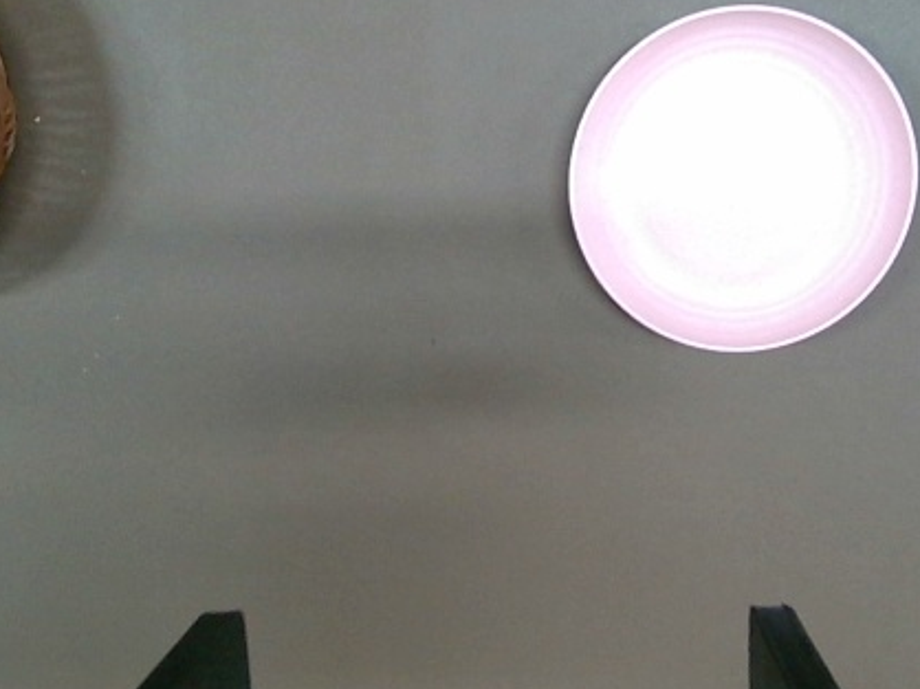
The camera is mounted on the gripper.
Operator: Does the pink plate at x=742, y=161 span less than 0.1 metres in width? Return a boolean.
Robot: false
Operator: Which way should someone move the pink plate at x=742, y=161 so it appears centred left-to-right in the photo, with the camera unchanged?
Robot: left
